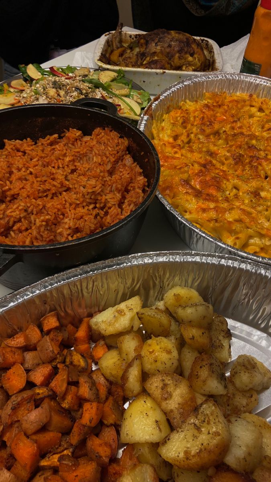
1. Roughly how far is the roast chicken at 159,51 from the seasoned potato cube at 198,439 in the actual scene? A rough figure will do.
roughly 850 mm
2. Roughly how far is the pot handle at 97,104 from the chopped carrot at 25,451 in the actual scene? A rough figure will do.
roughly 526 mm
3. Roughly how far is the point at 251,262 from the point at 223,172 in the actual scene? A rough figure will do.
roughly 199 mm
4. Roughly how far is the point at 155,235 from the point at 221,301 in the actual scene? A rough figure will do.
roughly 150 mm
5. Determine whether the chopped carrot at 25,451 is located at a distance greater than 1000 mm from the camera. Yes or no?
no
